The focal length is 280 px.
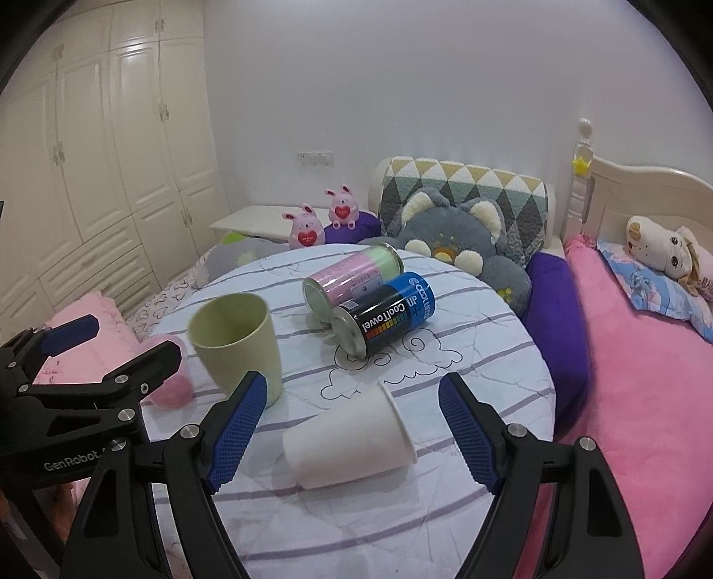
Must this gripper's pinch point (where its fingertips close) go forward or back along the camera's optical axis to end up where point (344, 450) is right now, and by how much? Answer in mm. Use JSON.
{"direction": "forward", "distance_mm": 38}

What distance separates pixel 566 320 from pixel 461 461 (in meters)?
0.53

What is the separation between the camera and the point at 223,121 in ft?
4.84

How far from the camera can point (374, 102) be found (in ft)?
3.29

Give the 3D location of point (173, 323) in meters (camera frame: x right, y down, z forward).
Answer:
(-0.289, 0.030, 0.377)

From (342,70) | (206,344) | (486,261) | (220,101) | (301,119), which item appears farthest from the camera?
(220,101)

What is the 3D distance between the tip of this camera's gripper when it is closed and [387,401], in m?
0.06

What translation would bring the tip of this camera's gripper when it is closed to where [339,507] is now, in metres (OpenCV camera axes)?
(-0.011, 0.122, 0.043)

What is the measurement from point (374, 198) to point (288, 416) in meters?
1.03

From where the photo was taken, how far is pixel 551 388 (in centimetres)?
25.1

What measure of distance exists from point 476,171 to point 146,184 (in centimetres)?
189.3

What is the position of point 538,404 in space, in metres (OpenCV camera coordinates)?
(0.194, 0.104, 0.224)

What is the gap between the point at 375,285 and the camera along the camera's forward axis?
0.36 metres

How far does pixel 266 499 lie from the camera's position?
0.583ft

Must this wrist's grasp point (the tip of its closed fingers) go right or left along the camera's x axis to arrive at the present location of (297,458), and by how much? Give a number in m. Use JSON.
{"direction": "left", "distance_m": 0.038}

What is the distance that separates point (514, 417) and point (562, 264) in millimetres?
753

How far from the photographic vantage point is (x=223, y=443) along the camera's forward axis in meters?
0.07

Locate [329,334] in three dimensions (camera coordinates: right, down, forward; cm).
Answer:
(-2.7, 3.7, 34.0)

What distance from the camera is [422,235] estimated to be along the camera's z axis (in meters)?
0.89

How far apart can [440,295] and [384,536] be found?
314 mm

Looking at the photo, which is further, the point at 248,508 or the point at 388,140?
the point at 388,140

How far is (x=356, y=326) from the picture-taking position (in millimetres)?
271

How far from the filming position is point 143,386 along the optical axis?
9.3 centimetres

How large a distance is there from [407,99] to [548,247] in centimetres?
84.4

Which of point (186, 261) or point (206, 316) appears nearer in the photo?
point (206, 316)

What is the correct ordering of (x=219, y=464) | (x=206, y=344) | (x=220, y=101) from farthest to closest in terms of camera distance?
1. (x=220, y=101)
2. (x=206, y=344)
3. (x=219, y=464)

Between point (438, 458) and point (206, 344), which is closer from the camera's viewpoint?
point (438, 458)
